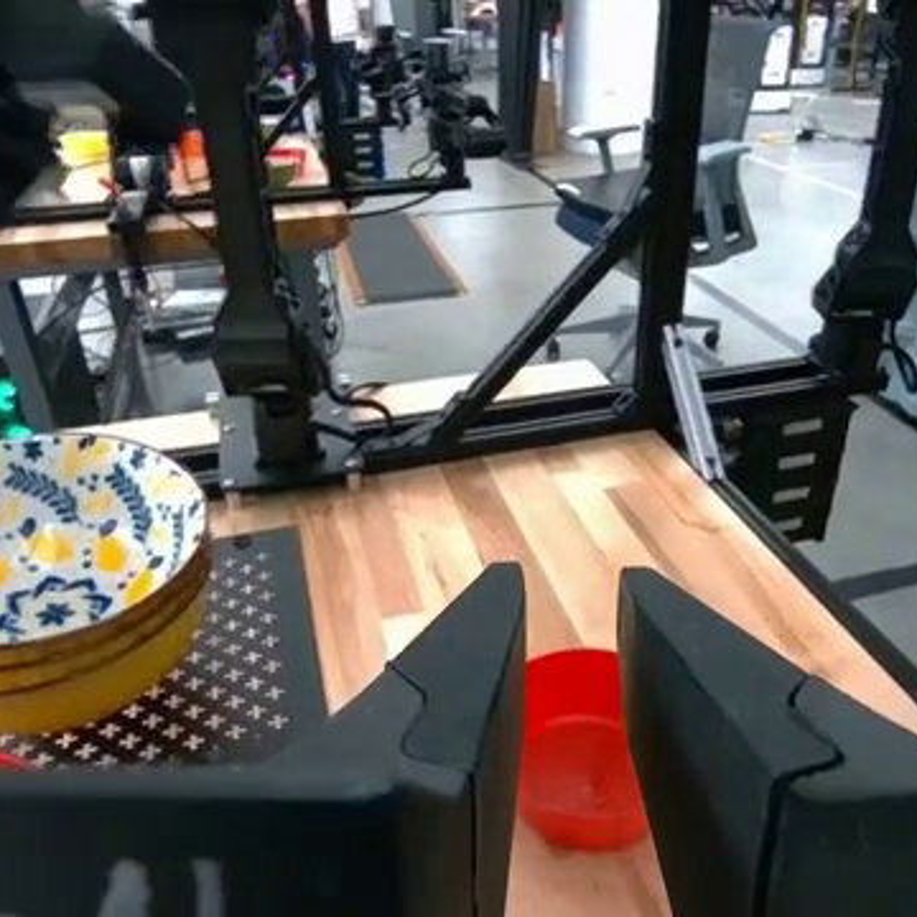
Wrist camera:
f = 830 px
If this photo were printed across a two-page spread, which page would the top floral bowl at pixel 26,538 be on, right or left? -> Left
Which half, top or bottom, does the top floral bowl at pixel 26,538 occupy after the frame is given a three-quarter turn anticlockwise? -> Top
